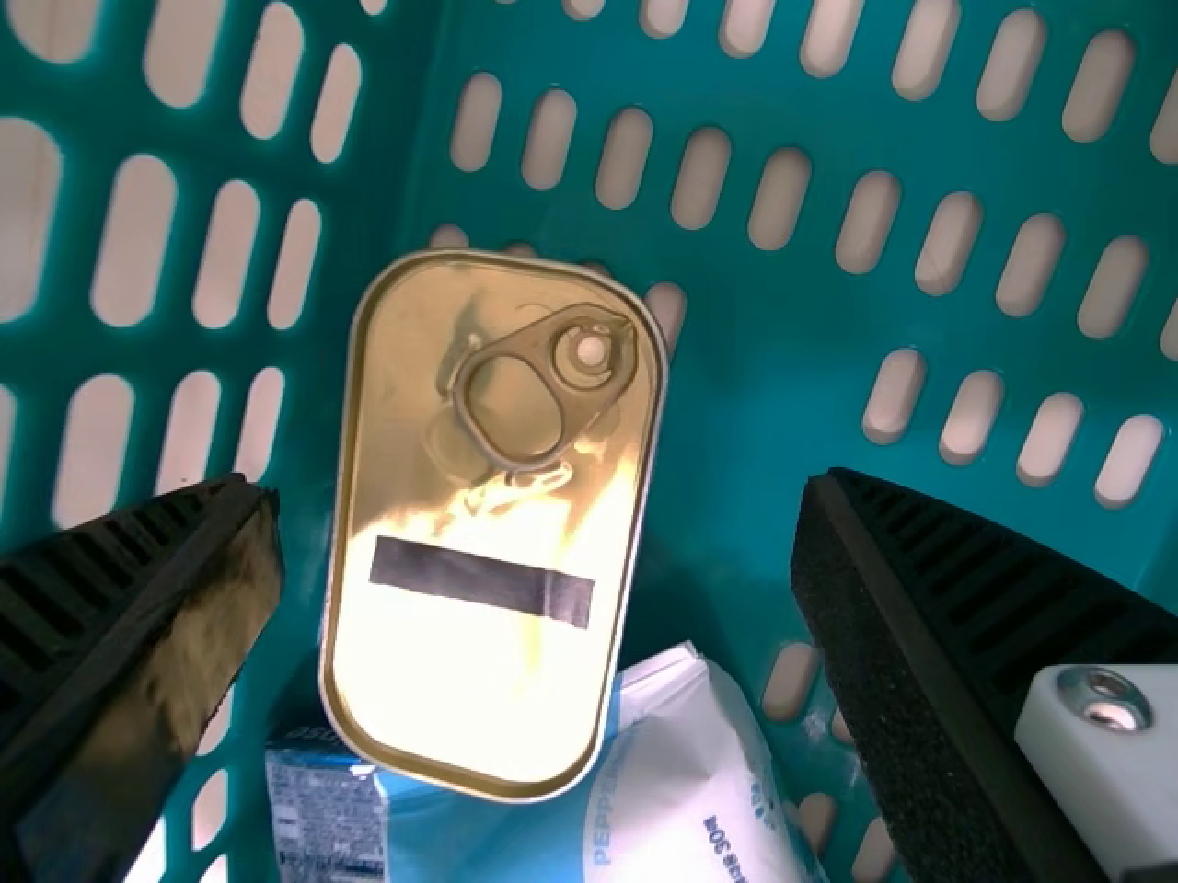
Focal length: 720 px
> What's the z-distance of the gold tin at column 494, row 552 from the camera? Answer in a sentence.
The camera sees the gold tin at column 494, row 552 at a depth of 13.4 centimetres.
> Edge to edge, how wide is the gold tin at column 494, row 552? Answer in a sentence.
For the gold tin at column 494, row 552, the width is 5.7 centimetres.
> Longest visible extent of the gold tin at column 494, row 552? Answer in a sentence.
The actual length of the gold tin at column 494, row 552 is close to 10.2 centimetres.
